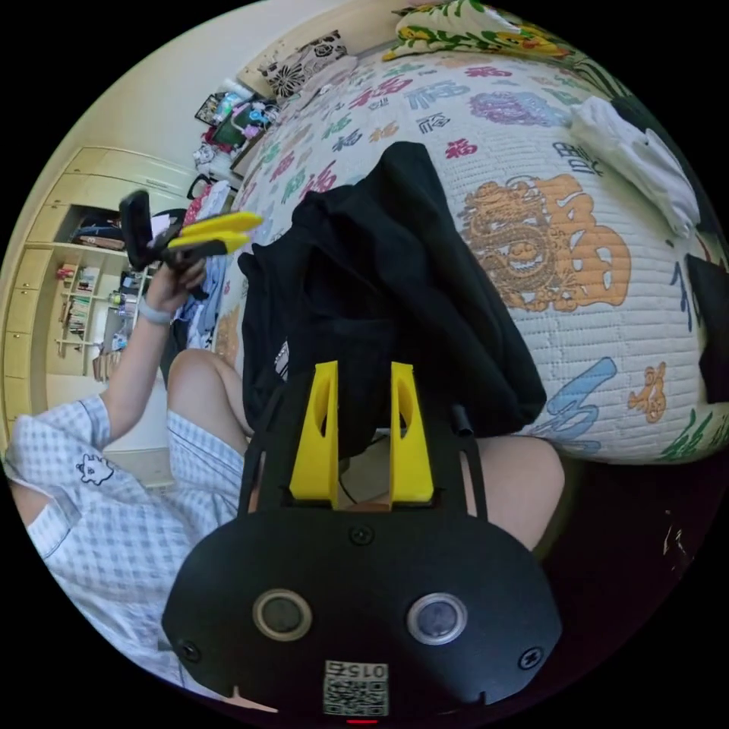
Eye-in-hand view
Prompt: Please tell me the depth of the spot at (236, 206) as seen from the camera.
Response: Around 82.5 cm.

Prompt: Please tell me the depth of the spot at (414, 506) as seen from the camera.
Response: Around 5.8 cm.

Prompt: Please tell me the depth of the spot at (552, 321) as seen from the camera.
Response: Around 15.2 cm.

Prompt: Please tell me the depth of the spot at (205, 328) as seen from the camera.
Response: Around 64.3 cm.

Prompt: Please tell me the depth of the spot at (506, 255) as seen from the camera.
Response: Around 17.5 cm.

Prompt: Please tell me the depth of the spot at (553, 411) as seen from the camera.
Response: Around 15.0 cm.

